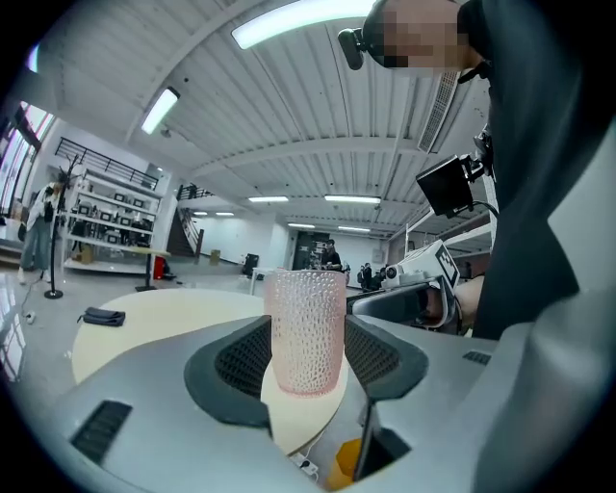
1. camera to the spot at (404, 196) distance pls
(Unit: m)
That's 3.146 meters.
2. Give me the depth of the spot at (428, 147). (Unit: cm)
Depth: 128.9 centimeters.
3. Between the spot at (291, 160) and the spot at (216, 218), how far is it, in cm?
~466.3 centimeters
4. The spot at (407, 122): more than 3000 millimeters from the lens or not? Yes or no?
No.
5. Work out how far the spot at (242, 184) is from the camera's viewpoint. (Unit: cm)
Maybe 379.6 centimeters.
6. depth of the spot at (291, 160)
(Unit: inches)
103.8 inches from the camera.
